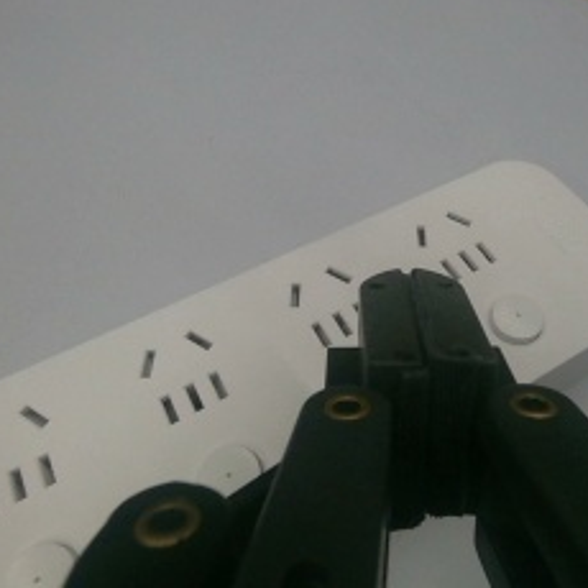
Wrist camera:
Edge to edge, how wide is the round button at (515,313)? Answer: That'd be about 0.5 inches.
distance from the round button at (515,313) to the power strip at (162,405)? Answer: About 3.7 inches apart.
